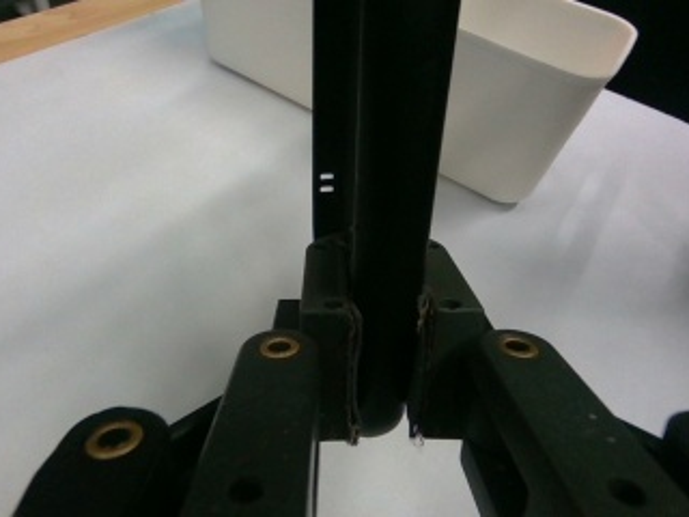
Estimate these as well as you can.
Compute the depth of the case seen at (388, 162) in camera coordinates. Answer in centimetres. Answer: It's roughly 6.7 centimeters from the lens.
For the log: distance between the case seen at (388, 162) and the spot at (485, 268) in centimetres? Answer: About 21.3 centimeters apart.
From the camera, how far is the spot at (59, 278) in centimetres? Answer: Its depth is about 21.9 centimeters.
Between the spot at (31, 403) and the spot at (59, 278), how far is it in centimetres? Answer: About 6.3 centimeters, straight-line.
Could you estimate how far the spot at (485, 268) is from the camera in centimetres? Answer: 26.6 centimeters or so.
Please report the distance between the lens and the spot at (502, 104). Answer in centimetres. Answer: That's 25.4 centimeters.
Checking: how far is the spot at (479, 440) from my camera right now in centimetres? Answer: Close to 7.5 centimeters.
